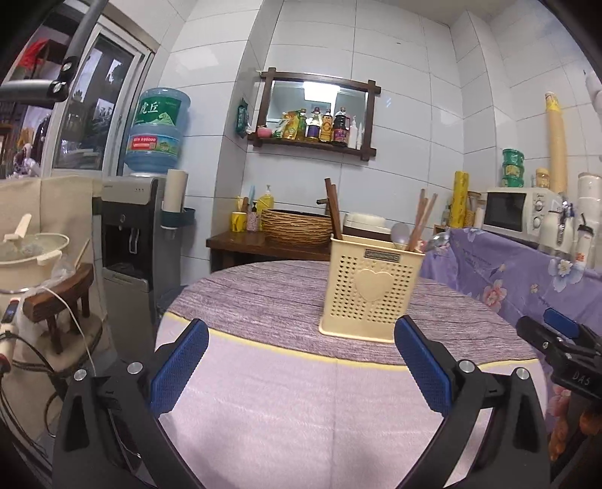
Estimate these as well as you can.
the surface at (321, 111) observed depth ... 1222 millimetres
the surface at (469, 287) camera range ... 892 millimetres
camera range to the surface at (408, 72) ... 1140 millimetres
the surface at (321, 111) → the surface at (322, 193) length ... 529 millimetres
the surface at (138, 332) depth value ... 821 millimetres
